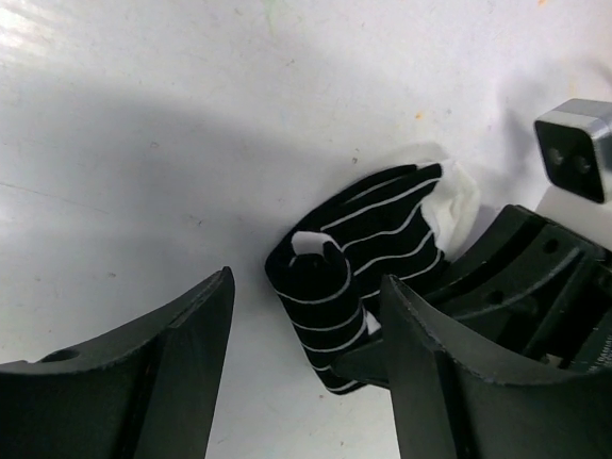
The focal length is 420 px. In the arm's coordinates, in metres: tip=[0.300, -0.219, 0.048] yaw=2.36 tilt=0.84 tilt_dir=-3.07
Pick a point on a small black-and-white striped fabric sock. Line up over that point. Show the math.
Small black-and-white striped fabric sock: at (394, 224)
Going straight down, the gripper lands at: (258, 253)
Gap right in the picture ≈ 0.064 m
Gap up in the picture ≈ 0.007 m
Picture right, in the arm's axes = (cos(yaw), sin(yaw)) = (cos(2.36), sin(2.36)) = (-0.710, 0.704)
Picture up, in the arm's axes = (-sin(yaw), cos(yaw)) = (-0.704, -0.710)
Move = gap right · picture right + gap up · picture up = 0.064 · (-0.710, 0.704) + 0.007 · (-0.704, -0.710) = (-0.050, 0.040) m
Goal = tip + move = (0.300, -0.219) + (-0.050, 0.040) = (0.250, -0.179) m
Length of the move = √((-0.050)² + 0.040²) = 0.064 m
Lined up already (within 0.02 m)? 0.064 ≥ 0.02, so no
